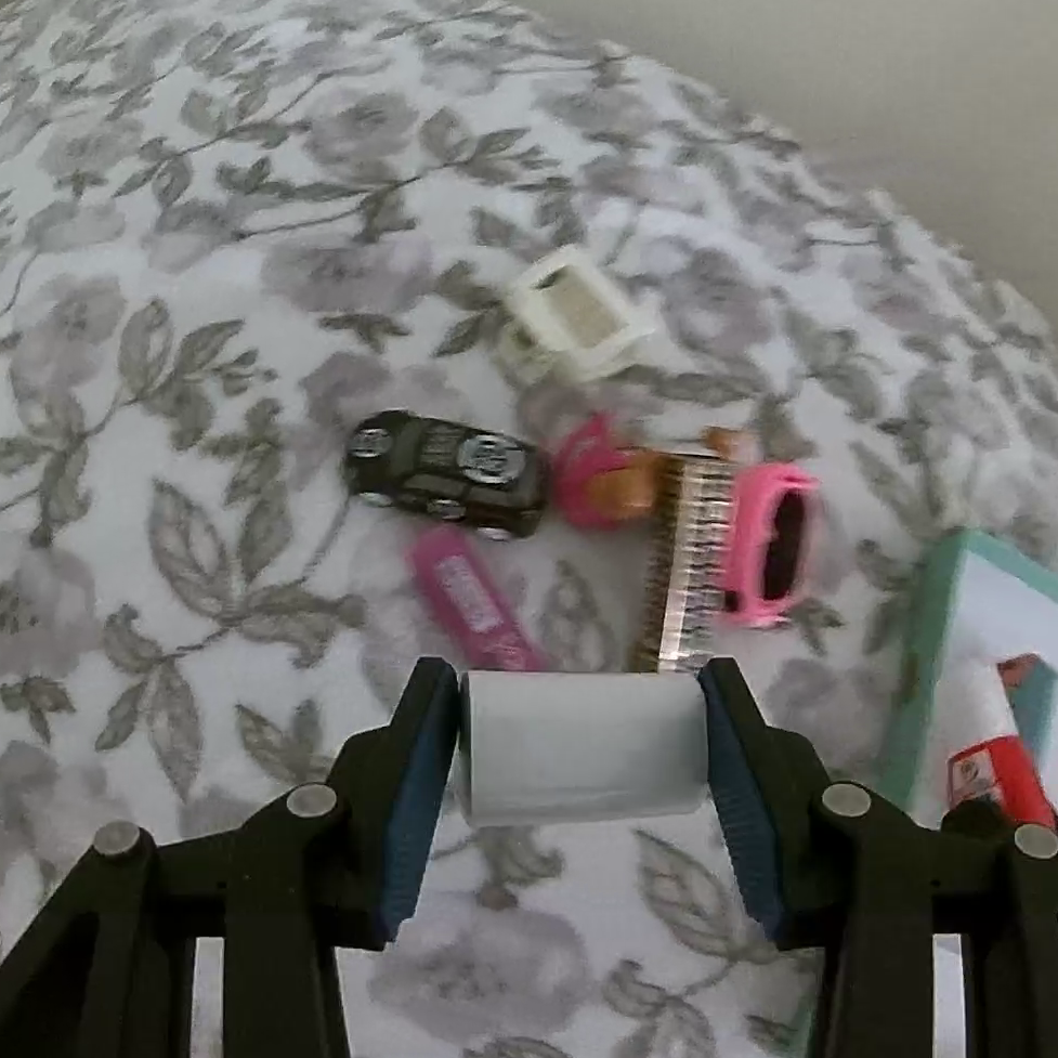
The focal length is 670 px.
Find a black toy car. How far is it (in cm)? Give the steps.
Location: (438, 468)
Edge pixels: (346, 444), (546, 499)
Size in pixels = sqrt((546 - 346)^2 + (499 - 444)^2) = 207 px
True size: about 7.3 cm
Depth = focal length * true size / size in pixels = 670 * 7.3 / 207 = 23.6 cm
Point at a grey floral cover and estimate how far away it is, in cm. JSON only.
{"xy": [46, 565], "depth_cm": 19.2}
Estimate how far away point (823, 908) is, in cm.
6.1
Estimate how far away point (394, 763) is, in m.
0.08
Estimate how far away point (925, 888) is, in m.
0.06
